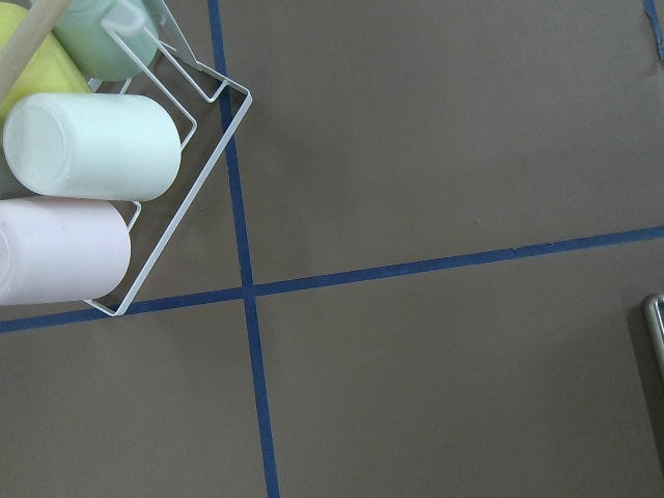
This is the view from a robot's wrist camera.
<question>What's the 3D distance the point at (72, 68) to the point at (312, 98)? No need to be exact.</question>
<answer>It's about 20 cm.</answer>
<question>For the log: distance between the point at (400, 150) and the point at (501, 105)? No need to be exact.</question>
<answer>Approximately 10 cm.</answer>
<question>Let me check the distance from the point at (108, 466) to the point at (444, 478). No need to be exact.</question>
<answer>I'd say 28 cm.</answer>
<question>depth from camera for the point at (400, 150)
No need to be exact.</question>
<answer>43 cm, roughly.</answer>
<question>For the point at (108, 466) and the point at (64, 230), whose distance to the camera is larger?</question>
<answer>The point at (108, 466), by depth.</answer>
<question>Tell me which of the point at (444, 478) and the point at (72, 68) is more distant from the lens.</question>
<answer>The point at (444, 478) is the farther one.</answer>
